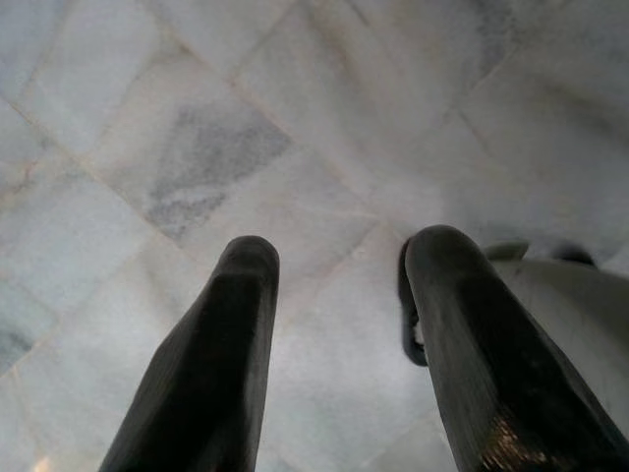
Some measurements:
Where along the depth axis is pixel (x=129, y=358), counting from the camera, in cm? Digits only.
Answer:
65.0
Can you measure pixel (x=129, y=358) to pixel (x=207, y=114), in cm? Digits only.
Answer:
41.2
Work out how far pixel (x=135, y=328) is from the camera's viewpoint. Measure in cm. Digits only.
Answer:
64.5
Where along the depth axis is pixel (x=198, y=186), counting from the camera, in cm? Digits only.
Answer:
61.8
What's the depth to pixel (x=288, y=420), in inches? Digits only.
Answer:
25.3
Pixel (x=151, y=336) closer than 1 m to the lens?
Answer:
Yes.
